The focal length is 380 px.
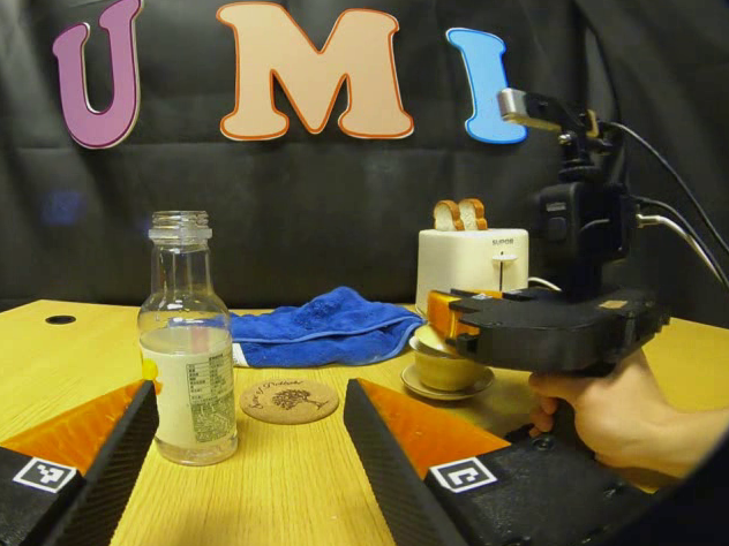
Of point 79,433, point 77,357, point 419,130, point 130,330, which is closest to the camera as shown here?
point 79,433

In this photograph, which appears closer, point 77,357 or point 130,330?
point 77,357

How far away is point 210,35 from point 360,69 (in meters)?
0.280

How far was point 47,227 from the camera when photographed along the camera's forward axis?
0.480 meters

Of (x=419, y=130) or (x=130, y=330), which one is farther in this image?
(x=419, y=130)

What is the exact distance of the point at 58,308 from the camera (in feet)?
1.682

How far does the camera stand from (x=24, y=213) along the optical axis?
45.6 cm

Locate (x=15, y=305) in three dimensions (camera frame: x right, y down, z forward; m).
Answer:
(-0.663, 0.106, 0.482)

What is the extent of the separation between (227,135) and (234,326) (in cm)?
34.7

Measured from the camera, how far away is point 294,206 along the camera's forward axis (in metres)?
0.596

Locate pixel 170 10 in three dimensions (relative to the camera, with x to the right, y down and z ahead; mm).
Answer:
(-313, -543, 438)

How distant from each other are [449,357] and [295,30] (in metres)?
0.624

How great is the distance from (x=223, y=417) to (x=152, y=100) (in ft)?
1.878

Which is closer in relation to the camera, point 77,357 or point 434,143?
point 77,357

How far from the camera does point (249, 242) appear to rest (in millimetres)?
585

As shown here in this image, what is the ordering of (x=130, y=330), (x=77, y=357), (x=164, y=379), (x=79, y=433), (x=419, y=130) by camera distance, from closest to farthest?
(x=79, y=433)
(x=164, y=379)
(x=77, y=357)
(x=130, y=330)
(x=419, y=130)

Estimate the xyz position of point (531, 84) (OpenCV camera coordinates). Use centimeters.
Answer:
(41.3, -43.9, 67.3)

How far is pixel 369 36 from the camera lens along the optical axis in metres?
0.559

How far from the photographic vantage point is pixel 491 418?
0.306m

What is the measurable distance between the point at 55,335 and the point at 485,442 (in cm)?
56.5

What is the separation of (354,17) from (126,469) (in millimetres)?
768

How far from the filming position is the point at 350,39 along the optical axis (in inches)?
21.60

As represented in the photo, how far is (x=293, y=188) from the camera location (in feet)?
1.931
